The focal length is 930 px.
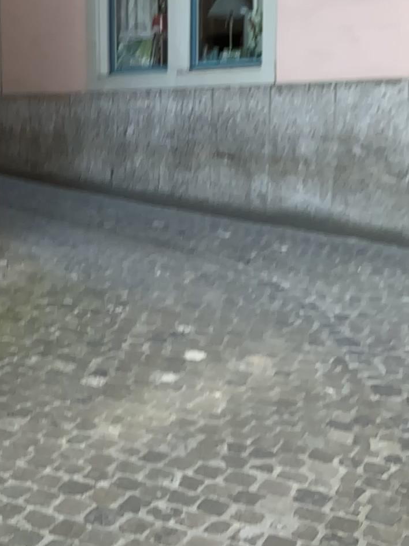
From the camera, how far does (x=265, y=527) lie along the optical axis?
8.71 ft

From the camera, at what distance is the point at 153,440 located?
3.21 metres

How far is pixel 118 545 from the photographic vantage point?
8.34ft

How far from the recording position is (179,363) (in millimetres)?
4029

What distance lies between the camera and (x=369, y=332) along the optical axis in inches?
179

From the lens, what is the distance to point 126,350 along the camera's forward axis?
13.7ft

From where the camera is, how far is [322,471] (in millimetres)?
3024
